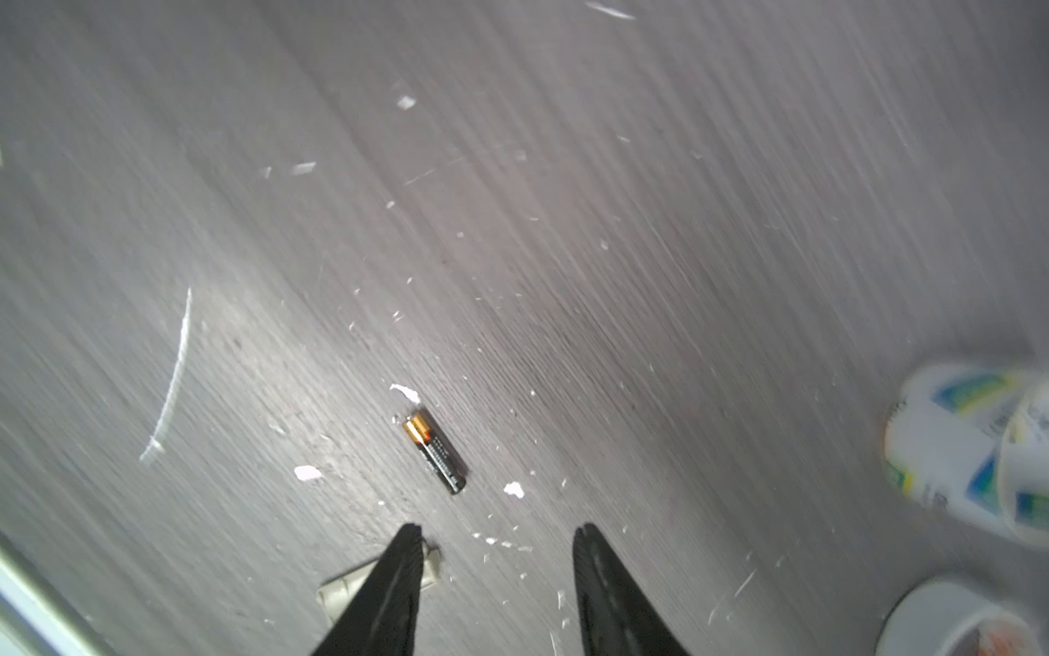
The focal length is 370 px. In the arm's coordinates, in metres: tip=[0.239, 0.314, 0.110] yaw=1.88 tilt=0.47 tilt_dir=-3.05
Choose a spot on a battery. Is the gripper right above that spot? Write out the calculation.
Battery: at (420, 427)
Where the gripper would land: (476, 432)
Gap right in the image ≈ -0.028 m
Gap up in the image ≈ 0.005 m
Image right, in the arm's axes = (cos(yaw), sin(yaw)) = (cos(1.88), sin(1.88)) = (-0.304, 0.953)
Image up, in the arm's axes = (-sin(yaw), cos(yaw)) = (-0.953, -0.304)
Move = gap right × image right + gap up × image up = -0.028 × (-0.304, 0.953) + 0.005 × (-0.953, -0.304) = (0.004, -0.028) m
Goal = tip + move = (0.239, 0.314) + (0.004, -0.028) = (0.243, 0.286) m
Length of the move = √(0.004² + (-0.028)²) = 0.028 m
Lined up (within 0.02 m)? 0.028 ≥ 0.02, so no
